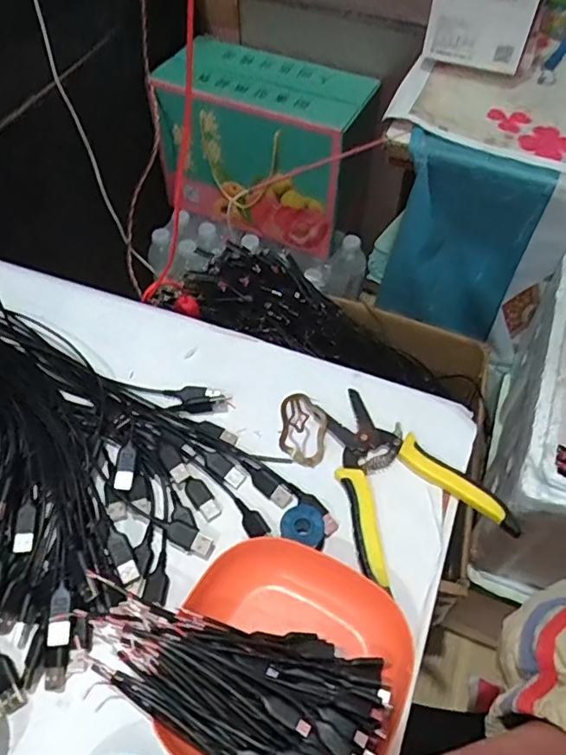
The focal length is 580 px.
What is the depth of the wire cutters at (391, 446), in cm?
43.1
